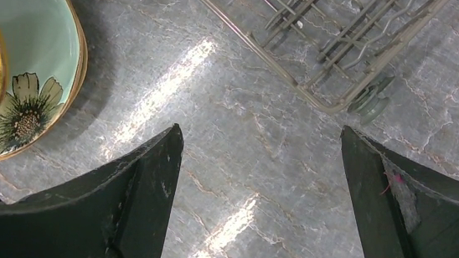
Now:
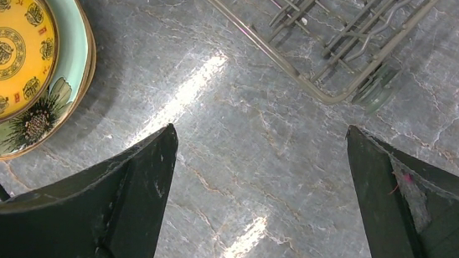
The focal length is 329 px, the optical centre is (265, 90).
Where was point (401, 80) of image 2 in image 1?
[394, 86]
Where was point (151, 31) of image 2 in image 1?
[144, 31]
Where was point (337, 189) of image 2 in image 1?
[330, 191]
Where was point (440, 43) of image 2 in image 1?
[433, 50]
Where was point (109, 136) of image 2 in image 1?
[101, 137]
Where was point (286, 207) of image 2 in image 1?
[280, 208]
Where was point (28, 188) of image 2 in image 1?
[18, 188]
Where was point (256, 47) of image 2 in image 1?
[252, 50]
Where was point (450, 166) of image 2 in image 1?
[438, 169]
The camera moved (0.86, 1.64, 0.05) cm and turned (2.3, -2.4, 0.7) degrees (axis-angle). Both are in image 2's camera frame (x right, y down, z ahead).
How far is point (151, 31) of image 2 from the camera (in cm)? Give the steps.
In image 1: (144, 31)
Lens distortion: small
With the camera's turn undone = (144, 31) rotated by (-2.3, 2.4, -0.7) degrees = (159, 47)
Shift in y = 47 - 31 = 16 px
Pixels from centre = 47 - 90 = -43 px
Depth = (focal length * move down - pixels from centre * move ahead) / shift = (329 * 1.64 - (-43) * 0.05) / 16 = (539.56 - (-2.15)) / 16 = 541.71 / 16 = 33.9 cm
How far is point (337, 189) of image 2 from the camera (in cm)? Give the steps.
In image 1: (330, 191)
Lens distortion: small
With the camera's turn undone = (330, 191) rotated by (-2.3, 2.4, -0.7) degrees = (347, 206)
Shift in y = 206 - 189 = 17 px
Pixels from centre = 206 - 90 = 116 px
Depth = (focal length * move down - pixels from centre * move ahead) / shift = (329 * 1.64 - 116 * 0.05) / 17 = (539.56 - 5.8) / 17 = 533.76 / 17 = 31.4 cm
